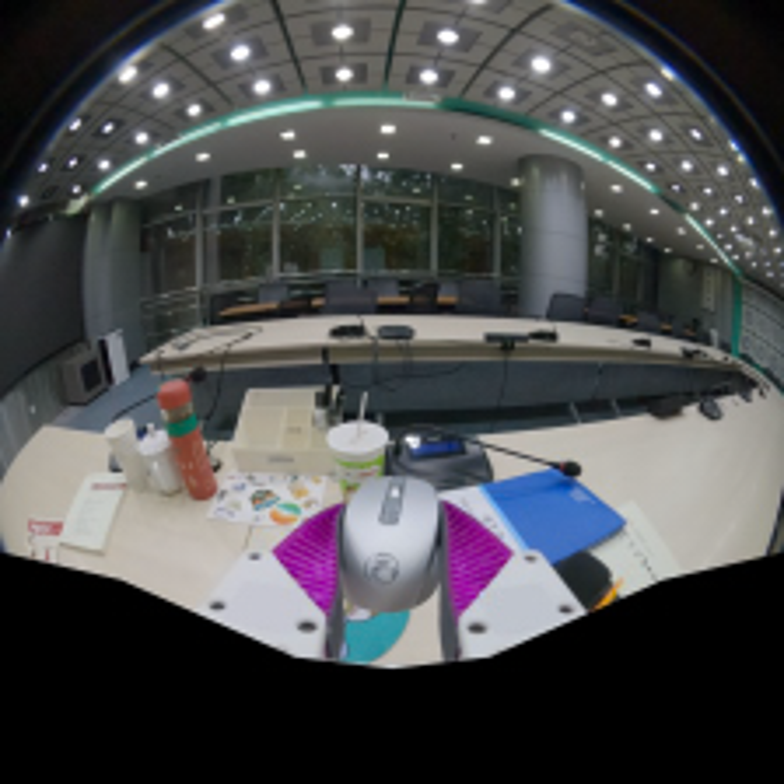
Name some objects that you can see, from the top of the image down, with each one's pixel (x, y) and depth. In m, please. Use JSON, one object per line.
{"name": "red bottle", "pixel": [173, 397], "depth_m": 0.399}
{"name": "white cup with straw", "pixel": [358, 449], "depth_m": 0.425}
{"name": "white bottle", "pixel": [162, 474], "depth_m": 0.434}
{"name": "sticker sheet", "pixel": [246, 498], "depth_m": 0.491}
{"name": "blue folder", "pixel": [547, 512], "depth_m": 0.427}
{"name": "teal round coaster", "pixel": [372, 638], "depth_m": 0.268}

